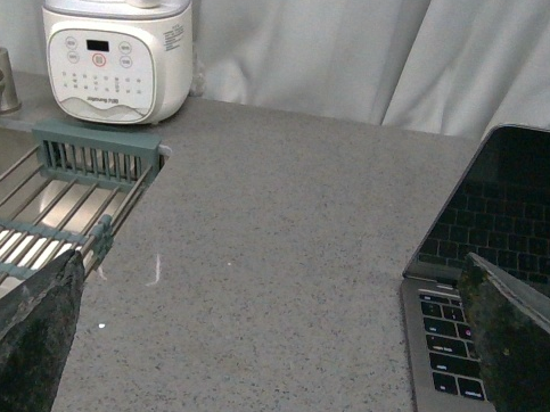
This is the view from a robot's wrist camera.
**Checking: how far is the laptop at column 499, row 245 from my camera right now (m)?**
0.390

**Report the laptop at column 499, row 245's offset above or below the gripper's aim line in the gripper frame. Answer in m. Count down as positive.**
0.175

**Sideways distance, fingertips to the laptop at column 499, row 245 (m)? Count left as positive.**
-0.228

